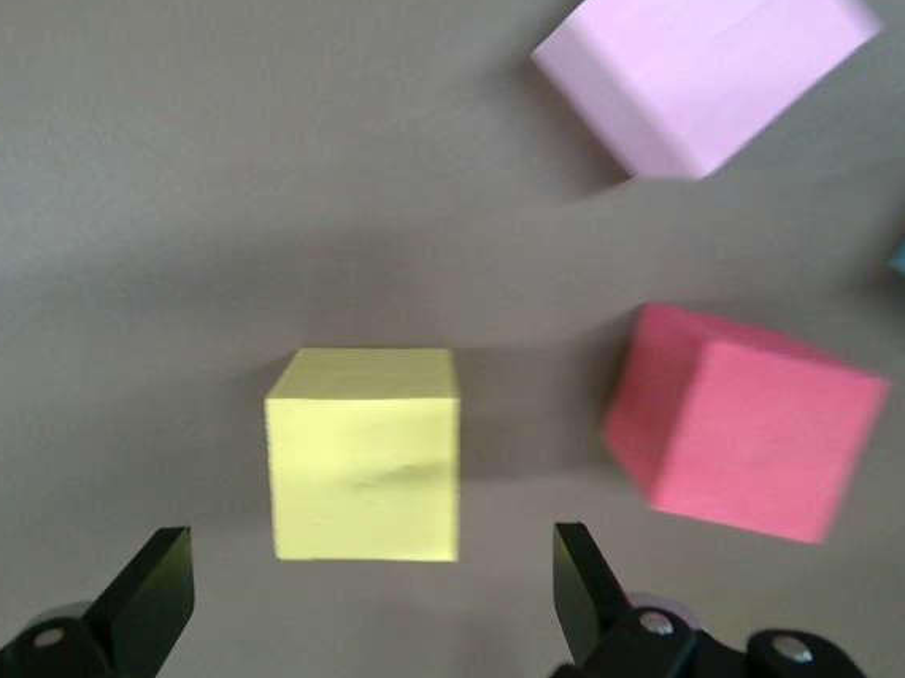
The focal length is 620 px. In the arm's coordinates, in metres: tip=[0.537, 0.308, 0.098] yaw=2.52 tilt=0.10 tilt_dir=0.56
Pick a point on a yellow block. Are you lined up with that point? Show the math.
Yellow block: pixel (362, 419)
Going straight down, the gripper lands at: (384, 466)
Offset right in the image ~ -0.007 m
Offset up in the image ~ 0.016 m
Image right, in the arm's axes = (cos(yaw), sin(yaw)) = (cos(2.52), sin(2.52)) = (-0.813, 0.582)
Image up, in the arm's axes = (-sin(yaw), cos(yaw)) = (-0.582, -0.813)
Move = offset right * image right + offset up * image up = -0.007 * (-0.813, 0.582) + 0.016 * (-0.582, -0.813) = (-0.004, -0.017) m
Target = tip + move = (0.537, 0.308) + (-0.004, -0.017) = (0.533, 0.291) m
Length of the move = sqrt((-0.004)**2 + (-0.017)**2) = 0.017 m
Lined up (within 0.02 m)? 0.017 < 0.02, so yes
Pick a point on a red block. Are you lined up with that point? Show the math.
Red block: pixel (739, 427)
Going straight down, the gripper lands at: (384, 466)
Offset right in the image ~ 0.117 m
Offset up in the image ~ 0.011 m
Image right, in the arm's axes = (cos(yaw), sin(yaw)) = (cos(2.52), sin(2.52)) = (-0.813, 0.582)
Image up, in the arm's axes = (-sin(yaw), cos(yaw)) = (-0.582, -0.813)
Move = offset right * image right + offset up * image up = 0.117 * (-0.813, 0.582) + 0.011 * (-0.582, -0.813) = (-0.102, 0.059) m
Target = tip + move = (0.537, 0.308) + (-0.102, 0.059) = (0.435, 0.367) m
Length of the move = sqrt((-0.102)**2 + 0.059**2) = 0.118 m
Lined up (within 0.02 m)? 0.118 >= 0.02, so no
